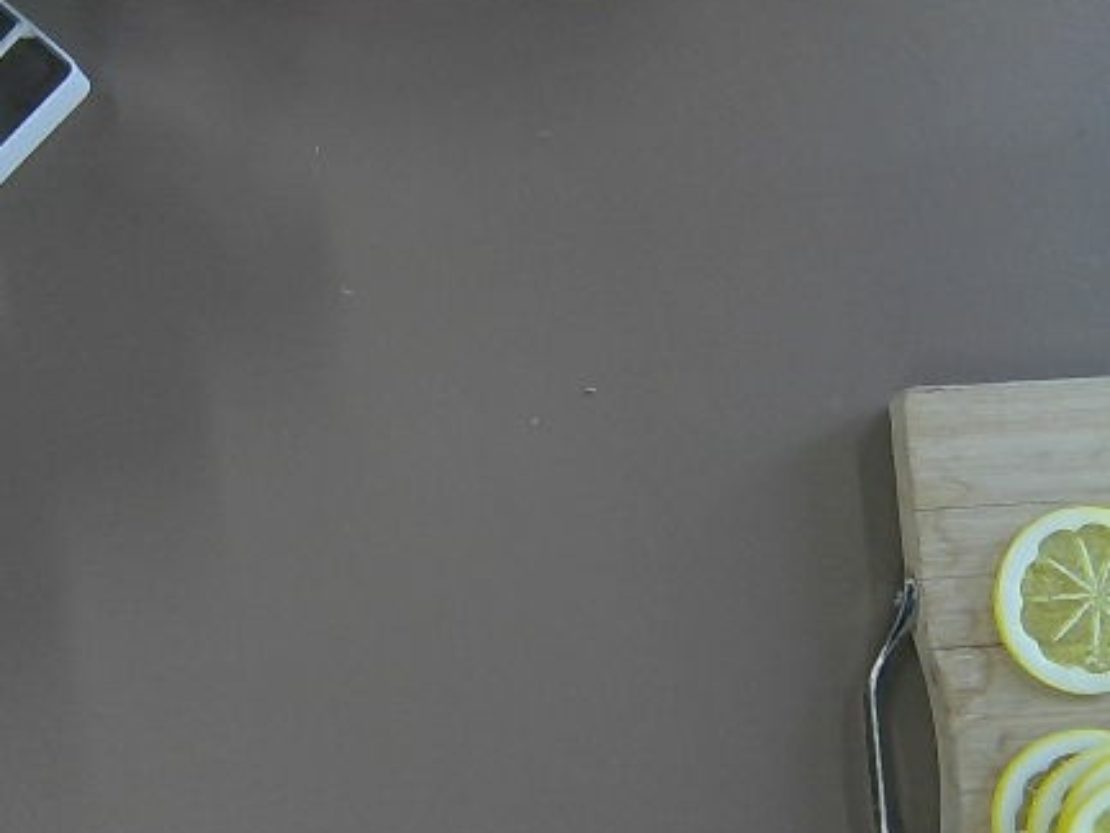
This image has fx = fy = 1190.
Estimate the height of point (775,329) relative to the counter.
0.0 centimeters

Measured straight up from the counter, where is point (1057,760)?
2.2 centimeters

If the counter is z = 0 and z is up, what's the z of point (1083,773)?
2.8 centimeters

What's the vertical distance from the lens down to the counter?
40.0 centimeters

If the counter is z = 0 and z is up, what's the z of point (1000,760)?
1.8 centimeters

